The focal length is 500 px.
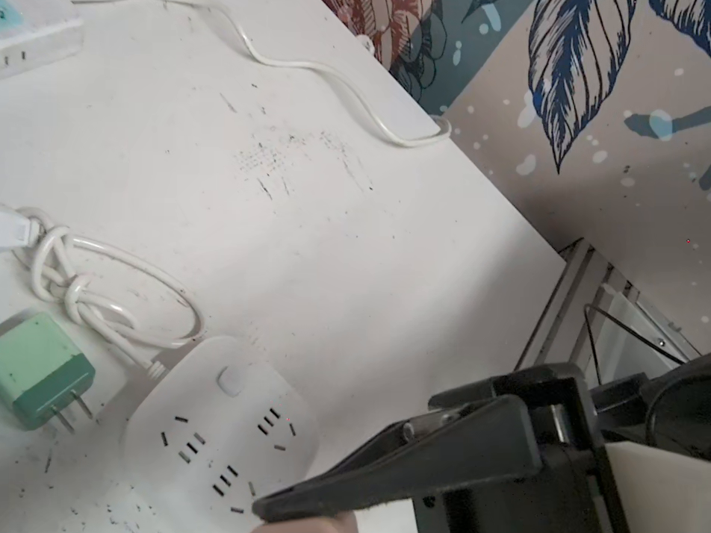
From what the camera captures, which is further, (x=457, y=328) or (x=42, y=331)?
(x=457, y=328)

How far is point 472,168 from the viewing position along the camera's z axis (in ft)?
1.94

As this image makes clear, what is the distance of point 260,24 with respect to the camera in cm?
51.8

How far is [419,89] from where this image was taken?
0.66 metres

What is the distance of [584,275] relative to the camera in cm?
60.5

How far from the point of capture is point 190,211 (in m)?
0.37

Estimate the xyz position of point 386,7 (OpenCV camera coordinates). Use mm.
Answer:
(31, -286, 627)

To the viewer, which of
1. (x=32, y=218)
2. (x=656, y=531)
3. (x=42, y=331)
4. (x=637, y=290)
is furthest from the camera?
(x=637, y=290)

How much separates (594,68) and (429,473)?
0.52 m

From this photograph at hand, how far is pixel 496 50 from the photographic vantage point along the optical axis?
1.920 ft

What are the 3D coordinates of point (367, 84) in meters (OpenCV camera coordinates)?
(0.009, -0.182, 0.564)

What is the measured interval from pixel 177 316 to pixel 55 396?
3.77 inches

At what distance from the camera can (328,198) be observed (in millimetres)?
452

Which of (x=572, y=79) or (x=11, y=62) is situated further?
(x=572, y=79)

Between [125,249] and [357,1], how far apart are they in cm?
45.5

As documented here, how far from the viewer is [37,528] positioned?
0.759 feet

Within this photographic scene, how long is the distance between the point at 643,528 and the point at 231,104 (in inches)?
15.97

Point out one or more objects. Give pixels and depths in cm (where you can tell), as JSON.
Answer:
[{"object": "white hub", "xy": [223, 429], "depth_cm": 27.6}, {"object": "knotted cord", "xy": [75, 287]}]
